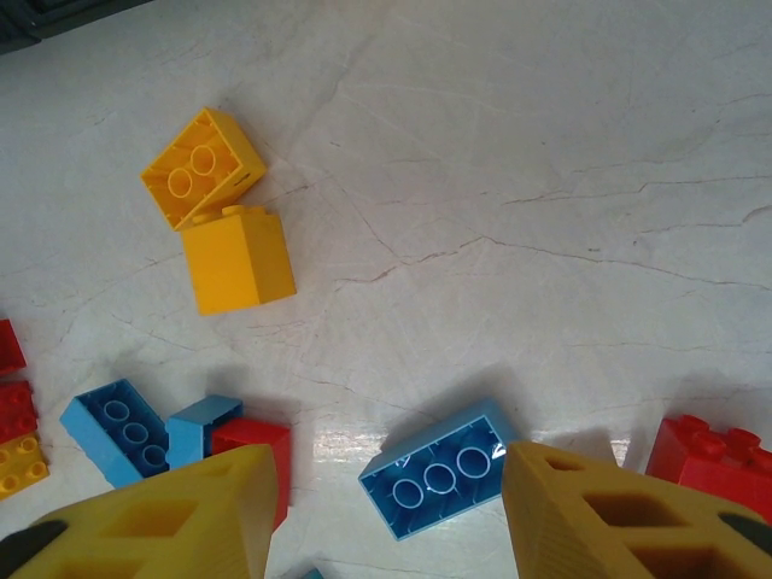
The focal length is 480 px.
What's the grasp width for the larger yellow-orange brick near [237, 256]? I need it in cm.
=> 4.2 centimeters
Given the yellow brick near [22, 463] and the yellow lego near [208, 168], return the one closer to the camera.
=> The yellow lego
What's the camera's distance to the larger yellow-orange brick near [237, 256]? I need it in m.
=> 0.195 meters
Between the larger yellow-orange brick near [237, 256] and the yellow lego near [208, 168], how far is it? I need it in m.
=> 0.046 meters
